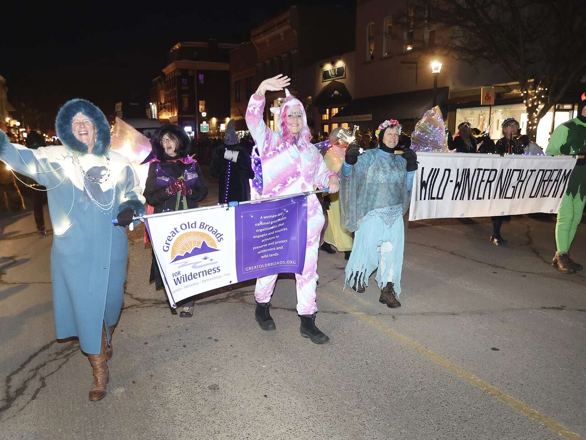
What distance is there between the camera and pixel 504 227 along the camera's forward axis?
8.91 m

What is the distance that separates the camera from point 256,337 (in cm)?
408

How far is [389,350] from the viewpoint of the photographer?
3.81m

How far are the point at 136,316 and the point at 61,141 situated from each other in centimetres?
225

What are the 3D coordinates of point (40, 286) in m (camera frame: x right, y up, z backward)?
(-3.23, -0.84, -5.52)

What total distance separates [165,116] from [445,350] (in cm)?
6420

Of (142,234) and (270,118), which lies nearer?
(142,234)

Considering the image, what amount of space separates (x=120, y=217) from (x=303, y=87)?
2726cm

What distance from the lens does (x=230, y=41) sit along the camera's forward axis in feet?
185

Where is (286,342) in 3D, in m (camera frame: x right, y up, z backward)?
(-0.06, -1.09, -3.97)

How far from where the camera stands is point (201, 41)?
54.6m

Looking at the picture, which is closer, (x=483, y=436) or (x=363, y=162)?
(x=483, y=436)

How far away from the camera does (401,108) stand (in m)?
19.4

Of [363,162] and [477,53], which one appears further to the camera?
[477,53]

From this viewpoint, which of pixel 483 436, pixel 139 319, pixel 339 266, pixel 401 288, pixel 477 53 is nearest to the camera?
pixel 483 436

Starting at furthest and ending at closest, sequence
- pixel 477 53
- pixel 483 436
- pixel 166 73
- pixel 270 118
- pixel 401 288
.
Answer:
pixel 166 73, pixel 270 118, pixel 477 53, pixel 401 288, pixel 483 436

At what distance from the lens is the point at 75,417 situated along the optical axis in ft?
9.40

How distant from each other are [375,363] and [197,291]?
5.03 feet

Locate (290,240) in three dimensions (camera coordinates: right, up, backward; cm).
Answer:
(-2, -17, -382)

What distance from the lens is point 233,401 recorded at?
3063mm

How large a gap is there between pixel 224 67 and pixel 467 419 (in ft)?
187

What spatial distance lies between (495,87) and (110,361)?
55.5 feet

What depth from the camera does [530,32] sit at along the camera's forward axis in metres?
14.1
